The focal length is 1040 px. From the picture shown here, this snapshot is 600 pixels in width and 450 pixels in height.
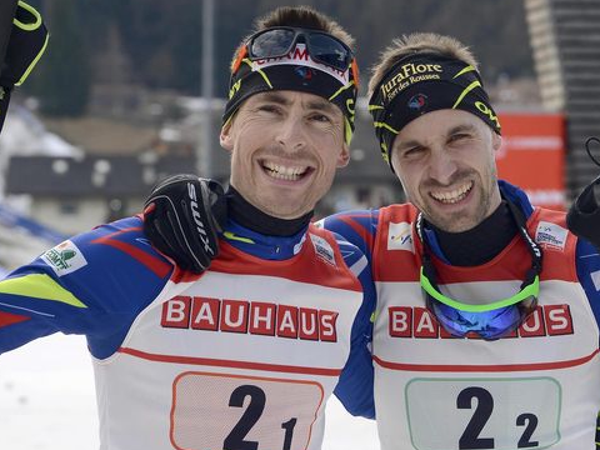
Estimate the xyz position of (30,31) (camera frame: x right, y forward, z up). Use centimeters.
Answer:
(-57, 223, 41)

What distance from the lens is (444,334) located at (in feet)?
9.21

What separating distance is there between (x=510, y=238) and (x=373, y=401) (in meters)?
0.63

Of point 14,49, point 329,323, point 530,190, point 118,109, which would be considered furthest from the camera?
point 118,109

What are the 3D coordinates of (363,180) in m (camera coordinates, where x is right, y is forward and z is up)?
(2.61, 43.00, 1.83)

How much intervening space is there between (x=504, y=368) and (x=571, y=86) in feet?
32.8

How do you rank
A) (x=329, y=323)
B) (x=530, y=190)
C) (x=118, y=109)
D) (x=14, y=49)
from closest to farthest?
1. (x=14, y=49)
2. (x=329, y=323)
3. (x=530, y=190)
4. (x=118, y=109)

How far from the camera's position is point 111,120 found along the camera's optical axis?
245 ft

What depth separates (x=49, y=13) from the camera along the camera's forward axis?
78647 millimetres

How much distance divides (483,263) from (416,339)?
28cm

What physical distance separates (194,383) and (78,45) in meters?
73.7

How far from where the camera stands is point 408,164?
9.27ft

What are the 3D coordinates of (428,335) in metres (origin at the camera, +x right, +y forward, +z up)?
(0.35, 2.82, -0.30)

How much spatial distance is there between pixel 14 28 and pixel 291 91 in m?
0.72

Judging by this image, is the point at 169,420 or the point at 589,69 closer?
the point at 169,420

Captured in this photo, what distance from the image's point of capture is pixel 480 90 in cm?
291

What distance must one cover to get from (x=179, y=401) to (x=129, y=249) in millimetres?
384

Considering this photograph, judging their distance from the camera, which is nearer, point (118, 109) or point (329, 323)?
point (329, 323)

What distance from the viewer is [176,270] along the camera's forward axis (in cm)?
252

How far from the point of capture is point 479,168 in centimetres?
276

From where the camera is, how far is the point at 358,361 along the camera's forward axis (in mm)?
2902

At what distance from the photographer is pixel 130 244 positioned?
2.51m
